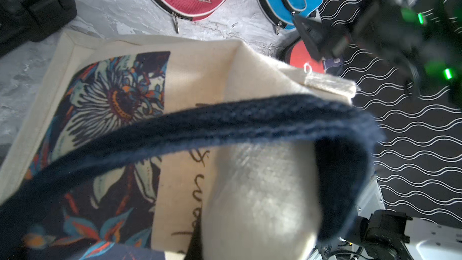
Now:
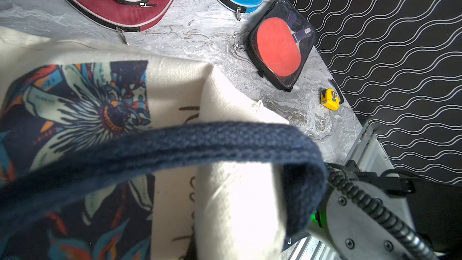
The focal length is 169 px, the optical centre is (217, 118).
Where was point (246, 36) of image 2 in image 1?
[280, 51]
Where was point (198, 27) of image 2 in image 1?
[240, 31]
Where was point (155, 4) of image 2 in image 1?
[210, 0]
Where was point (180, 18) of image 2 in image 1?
[226, 18]
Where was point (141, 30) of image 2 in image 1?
[192, 20]
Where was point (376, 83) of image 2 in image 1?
[389, 127]
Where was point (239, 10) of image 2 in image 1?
[279, 25]
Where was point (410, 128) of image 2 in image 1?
[411, 179]
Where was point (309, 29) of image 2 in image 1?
[338, 60]
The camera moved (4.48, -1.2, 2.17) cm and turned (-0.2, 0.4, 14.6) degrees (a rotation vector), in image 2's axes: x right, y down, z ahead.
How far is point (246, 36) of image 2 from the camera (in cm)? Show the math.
Same point in image 1: (280, 51)
Lens distortion: small, but non-square pixels can throw off triangulation
Depth by eye ≈ 44.3 cm
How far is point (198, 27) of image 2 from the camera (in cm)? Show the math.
Same point in image 1: (240, 31)
Lens distortion: small, but non-square pixels can throw off triangulation
Depth by eye ≈ 38.2 cm
